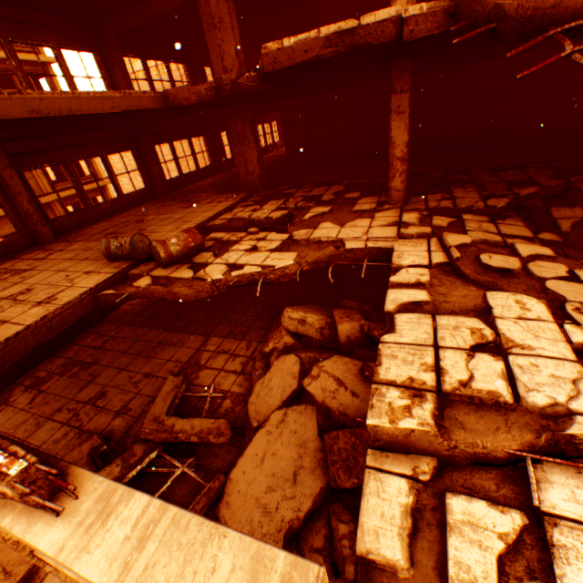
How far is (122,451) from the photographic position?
575 centimetres

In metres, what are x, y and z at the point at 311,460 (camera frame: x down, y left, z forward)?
(2.57, -0.30, 4.44)

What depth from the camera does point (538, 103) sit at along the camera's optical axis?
1065 cm

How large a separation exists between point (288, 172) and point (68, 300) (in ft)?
33.6

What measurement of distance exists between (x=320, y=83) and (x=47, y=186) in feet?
81.2

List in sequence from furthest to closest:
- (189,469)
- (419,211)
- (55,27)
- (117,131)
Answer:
(117,131) → (55,27) → (419,211) → (189,469)

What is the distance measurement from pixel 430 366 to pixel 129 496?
2576 millimetres

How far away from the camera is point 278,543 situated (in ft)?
12.6

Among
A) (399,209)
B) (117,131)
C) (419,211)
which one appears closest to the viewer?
(419,211)

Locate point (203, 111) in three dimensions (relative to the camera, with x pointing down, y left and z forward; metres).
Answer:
(-5.79, 2.83, 9.38)

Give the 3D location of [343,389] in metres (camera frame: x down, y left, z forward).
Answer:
(1.63, -0.87, 4.84)

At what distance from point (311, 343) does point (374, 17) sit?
5.38m

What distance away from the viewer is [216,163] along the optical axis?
16109 millimetres

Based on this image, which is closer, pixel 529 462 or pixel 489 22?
pixel 529 462

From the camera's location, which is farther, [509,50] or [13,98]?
[509,50]

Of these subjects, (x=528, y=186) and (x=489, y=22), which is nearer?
(x=489, y=22)

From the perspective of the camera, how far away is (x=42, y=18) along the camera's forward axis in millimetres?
8289

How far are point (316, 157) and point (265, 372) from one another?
11619mm

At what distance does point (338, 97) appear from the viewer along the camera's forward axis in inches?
497

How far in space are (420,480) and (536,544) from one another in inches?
27.4

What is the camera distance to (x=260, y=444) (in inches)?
195

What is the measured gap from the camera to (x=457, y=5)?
3.51 meters

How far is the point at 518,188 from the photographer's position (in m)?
6.43
